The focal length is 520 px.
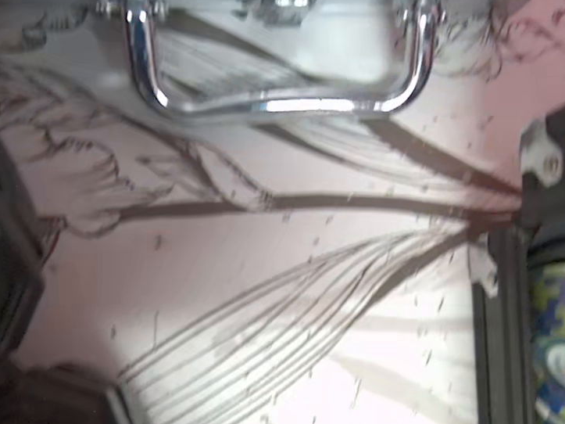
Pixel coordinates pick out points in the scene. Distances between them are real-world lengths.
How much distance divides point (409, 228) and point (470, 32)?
3.26 inches

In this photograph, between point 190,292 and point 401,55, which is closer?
point 190,292

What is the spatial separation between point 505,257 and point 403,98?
0.066 m

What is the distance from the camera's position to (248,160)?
0.192 meters

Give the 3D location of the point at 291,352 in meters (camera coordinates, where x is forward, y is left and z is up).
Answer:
(0.183, -0.004, -0.046)

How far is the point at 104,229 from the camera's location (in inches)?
7.17

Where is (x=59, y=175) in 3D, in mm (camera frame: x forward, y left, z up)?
(183, 68, 10)

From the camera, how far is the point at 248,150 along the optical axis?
0.633ft

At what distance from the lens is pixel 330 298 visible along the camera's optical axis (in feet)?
0.617

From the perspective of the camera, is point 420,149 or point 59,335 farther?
point 420,149

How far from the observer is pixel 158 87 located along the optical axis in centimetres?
17.9

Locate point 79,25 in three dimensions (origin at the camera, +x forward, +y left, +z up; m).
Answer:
(0.193, 0.064, 0.056)

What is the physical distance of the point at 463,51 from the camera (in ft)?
0.698

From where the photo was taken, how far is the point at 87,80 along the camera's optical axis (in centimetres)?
19.0

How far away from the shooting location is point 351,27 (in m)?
0.206

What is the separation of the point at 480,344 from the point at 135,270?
0.123 meters

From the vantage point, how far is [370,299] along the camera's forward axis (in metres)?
0.190

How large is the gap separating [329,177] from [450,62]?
70mm

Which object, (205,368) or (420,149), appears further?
(420,149)

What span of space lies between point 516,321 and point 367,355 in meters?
0.054
